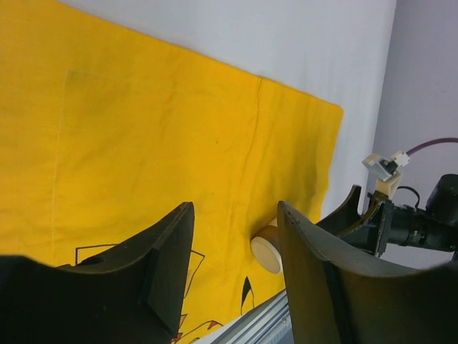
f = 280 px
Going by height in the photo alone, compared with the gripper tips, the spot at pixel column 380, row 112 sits higher.
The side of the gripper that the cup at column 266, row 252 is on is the right.
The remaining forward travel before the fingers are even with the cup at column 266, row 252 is 10.0 cm.
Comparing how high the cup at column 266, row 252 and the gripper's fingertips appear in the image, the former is lower.
